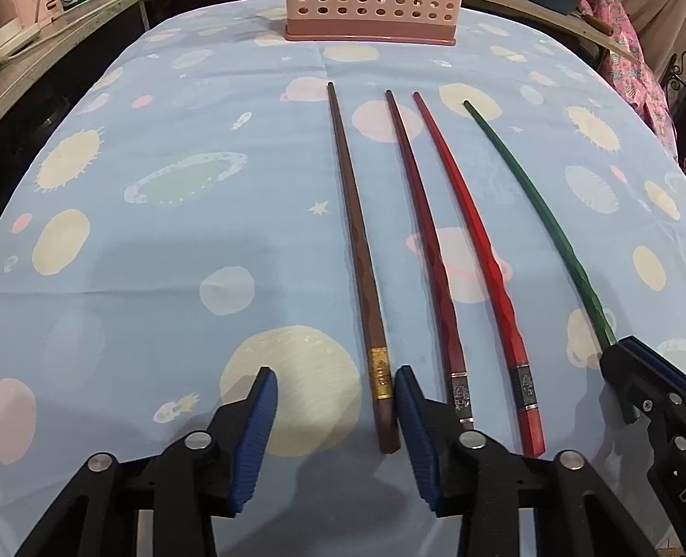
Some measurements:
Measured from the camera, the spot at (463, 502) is 6.3 cm away.
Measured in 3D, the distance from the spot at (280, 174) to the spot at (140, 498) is 16.3 cm.
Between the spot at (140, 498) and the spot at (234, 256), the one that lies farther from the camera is the spot at (234, 256).
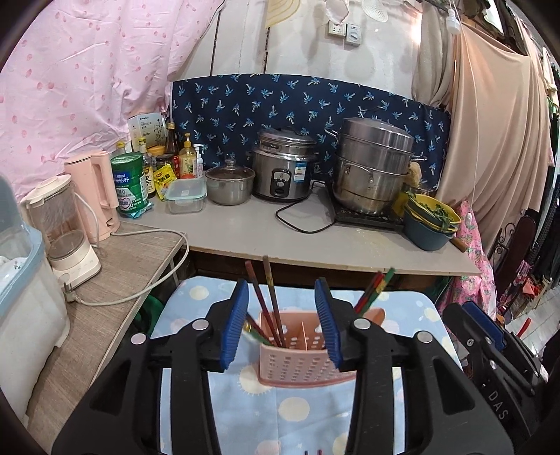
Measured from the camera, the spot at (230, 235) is 61.5 cm away.
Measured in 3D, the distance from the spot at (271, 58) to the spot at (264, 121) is 36.7 cm.
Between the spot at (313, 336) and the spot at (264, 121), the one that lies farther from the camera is the spot at (264, 121).
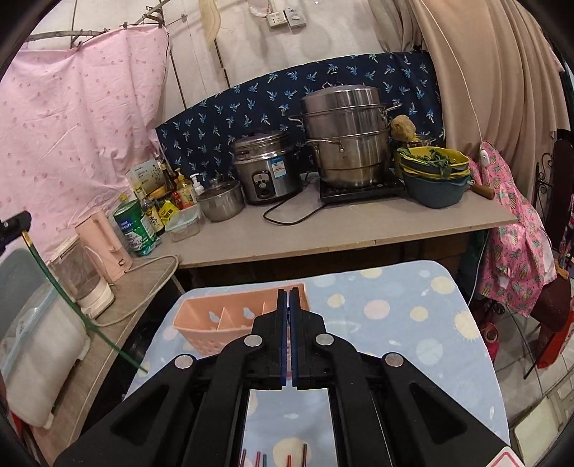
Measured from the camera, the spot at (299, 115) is 88.4 cm away.
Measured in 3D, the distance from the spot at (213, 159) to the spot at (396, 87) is 97.6 cm.
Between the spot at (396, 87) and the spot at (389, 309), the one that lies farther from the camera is the spot at (396, 87).
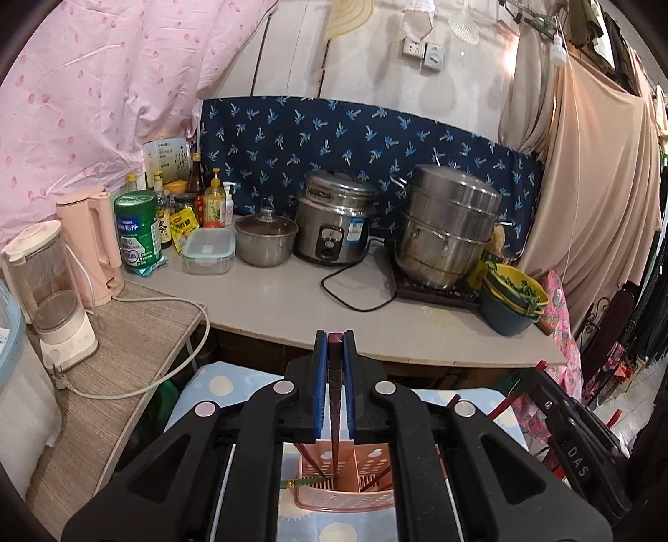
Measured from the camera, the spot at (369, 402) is 7.4 cm away.
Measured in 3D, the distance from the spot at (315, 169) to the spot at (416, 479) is 97.8 cm.
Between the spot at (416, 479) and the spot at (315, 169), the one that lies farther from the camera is the spot at (315, 169).
